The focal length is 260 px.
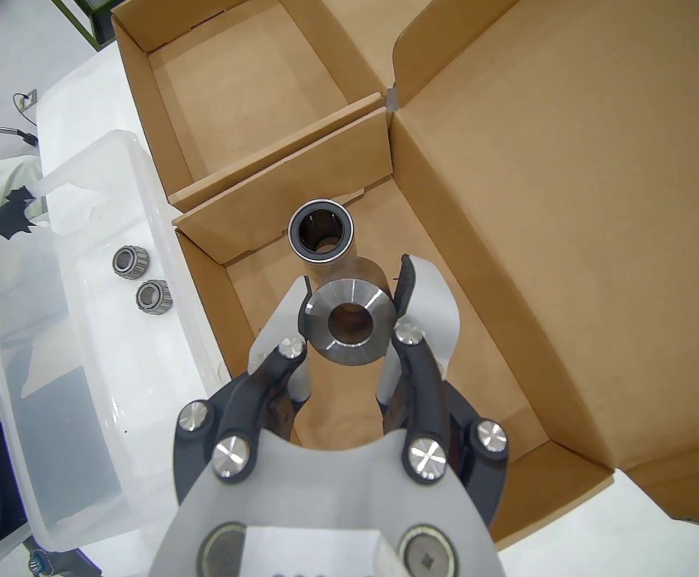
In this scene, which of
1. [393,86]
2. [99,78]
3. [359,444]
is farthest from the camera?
[99,78]

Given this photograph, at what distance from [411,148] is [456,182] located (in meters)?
0.050

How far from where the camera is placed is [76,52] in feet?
3.915

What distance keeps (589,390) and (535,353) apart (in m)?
0.037

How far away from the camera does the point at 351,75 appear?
0.838ft

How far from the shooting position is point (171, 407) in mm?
264

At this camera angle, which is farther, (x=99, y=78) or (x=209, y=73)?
(x=99, y=78)

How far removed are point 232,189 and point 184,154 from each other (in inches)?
6.01

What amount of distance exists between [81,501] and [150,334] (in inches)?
8.29

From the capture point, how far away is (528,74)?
0.500ft

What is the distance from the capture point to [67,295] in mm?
302

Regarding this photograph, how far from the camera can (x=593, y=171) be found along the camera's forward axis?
0.461 feet

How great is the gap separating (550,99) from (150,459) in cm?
45.5

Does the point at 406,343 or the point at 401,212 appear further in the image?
the point at 401,212

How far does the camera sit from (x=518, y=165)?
0.164m

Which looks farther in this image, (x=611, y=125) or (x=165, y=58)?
(x=165, y=58)

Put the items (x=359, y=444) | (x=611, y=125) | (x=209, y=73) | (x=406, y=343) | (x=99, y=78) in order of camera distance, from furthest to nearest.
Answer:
(x=99, y=78), (x=209, y=73), (x=359, y=444), (x=611, y=125), (x=406, y=343)

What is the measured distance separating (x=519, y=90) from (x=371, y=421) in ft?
0.910

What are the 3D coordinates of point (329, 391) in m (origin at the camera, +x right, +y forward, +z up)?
(-0.011, 0.245, -0.106)

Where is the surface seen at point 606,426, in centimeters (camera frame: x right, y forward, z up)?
(16.8, 14.8, -9.3)

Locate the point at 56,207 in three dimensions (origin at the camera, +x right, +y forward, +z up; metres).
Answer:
(-0.278, 0.237, 0.070)

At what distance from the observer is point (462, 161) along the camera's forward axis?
0.606ft

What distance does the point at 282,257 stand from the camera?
27.1 cm
